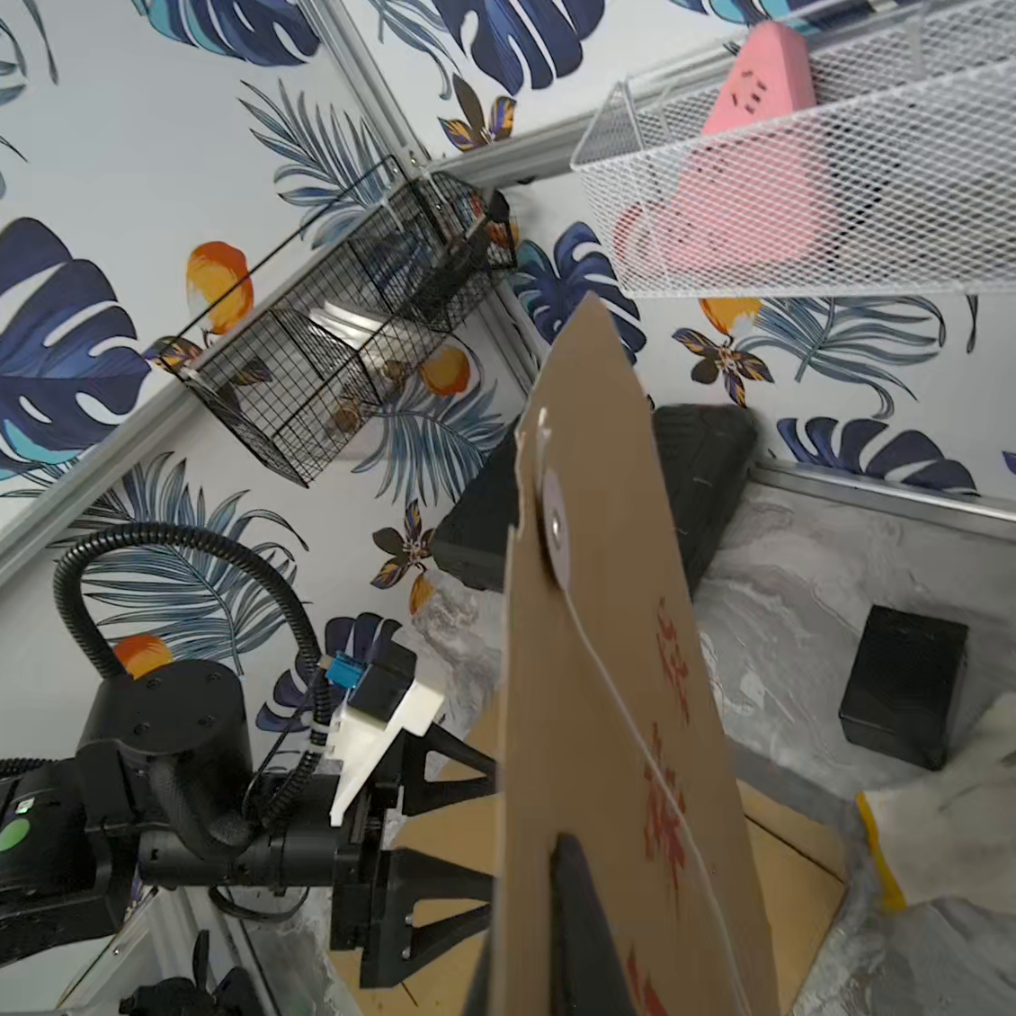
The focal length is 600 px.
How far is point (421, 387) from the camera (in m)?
0.854
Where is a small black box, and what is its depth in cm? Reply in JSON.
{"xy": [904, 676], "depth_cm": 46.9}
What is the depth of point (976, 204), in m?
0.303
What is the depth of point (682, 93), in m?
0.454
